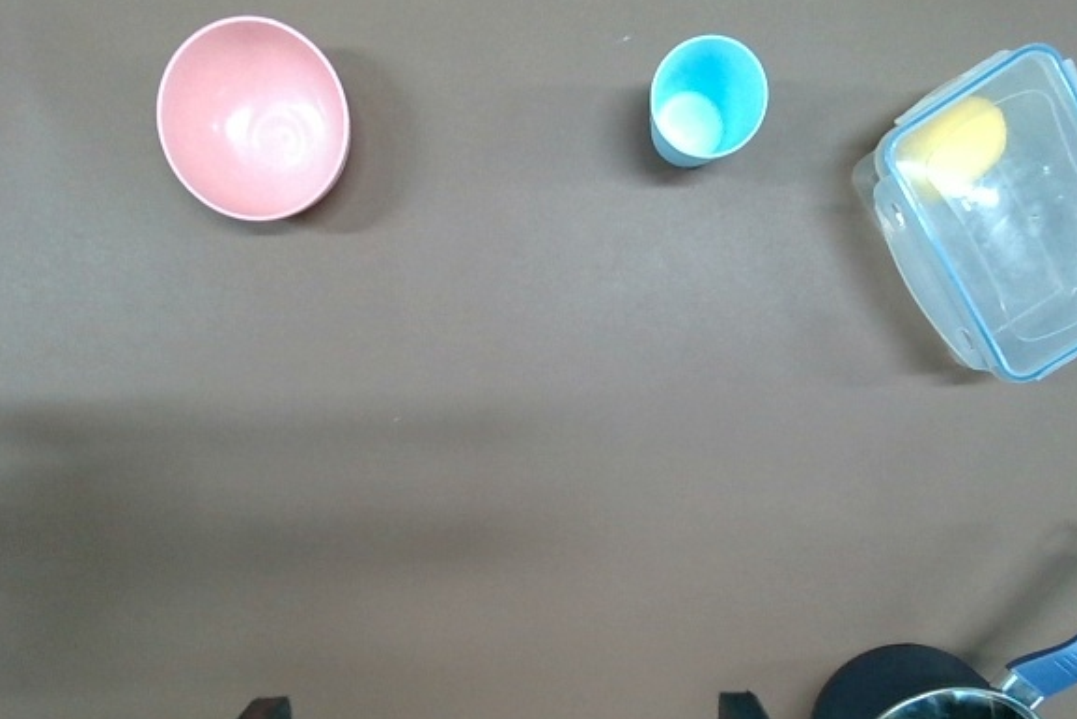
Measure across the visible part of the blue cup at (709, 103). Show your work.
Actual span ≈ 8.8 cm
Endpoints: (709, 36), (709, 161)
Apparent span = 161 - 36 = 125 px
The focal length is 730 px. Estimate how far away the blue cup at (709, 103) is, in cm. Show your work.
Distance = focal length · actual span / apparent span = 730 · 8.8 / 125 = 51.4 cm
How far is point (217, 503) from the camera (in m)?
0.598
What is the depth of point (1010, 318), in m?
0.523
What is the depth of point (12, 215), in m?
0.560
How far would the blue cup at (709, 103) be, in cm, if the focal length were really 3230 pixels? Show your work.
Distance = focal length · actual span / apparent span = 3230 · 8.8 / 125 = 227.4 cm
